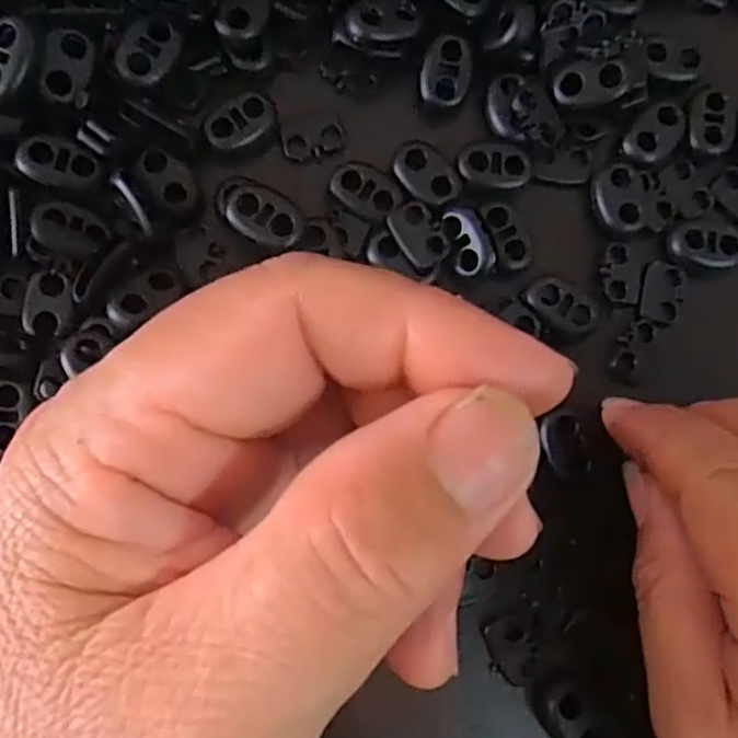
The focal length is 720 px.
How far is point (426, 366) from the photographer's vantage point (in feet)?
0.324

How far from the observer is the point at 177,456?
3.71 inches

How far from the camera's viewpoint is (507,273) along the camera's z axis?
0.203 metres

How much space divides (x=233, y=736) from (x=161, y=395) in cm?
4.2

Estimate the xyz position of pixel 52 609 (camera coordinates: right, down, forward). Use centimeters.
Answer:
(-3.9, 3.0, 8.9)

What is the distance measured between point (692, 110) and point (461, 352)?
15.5cm

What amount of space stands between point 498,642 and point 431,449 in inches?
4.63

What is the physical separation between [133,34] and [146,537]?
0.145 metres

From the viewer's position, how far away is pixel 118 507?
0.304 ft

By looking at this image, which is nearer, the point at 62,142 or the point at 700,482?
the point at 700,482

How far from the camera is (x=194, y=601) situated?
8.9 cm

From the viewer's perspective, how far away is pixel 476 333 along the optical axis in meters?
0.099

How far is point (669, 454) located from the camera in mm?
157

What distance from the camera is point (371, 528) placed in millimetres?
86

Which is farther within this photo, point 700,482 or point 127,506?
point 700,482

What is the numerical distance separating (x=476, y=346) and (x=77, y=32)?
14.8 cm

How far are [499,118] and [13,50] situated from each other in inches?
5.00

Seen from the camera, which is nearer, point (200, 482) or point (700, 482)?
point (200, 482)

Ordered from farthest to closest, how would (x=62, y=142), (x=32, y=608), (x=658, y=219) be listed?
(x=658, y=219)
(x=62, y=142)
(x=32, y=608)

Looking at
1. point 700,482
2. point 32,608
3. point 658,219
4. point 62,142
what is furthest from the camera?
point 658,219

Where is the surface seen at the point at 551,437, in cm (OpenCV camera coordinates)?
(4.9, 1.9, 19.5)

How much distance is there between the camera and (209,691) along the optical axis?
3.30 inches

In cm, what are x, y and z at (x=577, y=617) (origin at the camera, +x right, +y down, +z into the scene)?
(5.5, 6.6, 19.1)
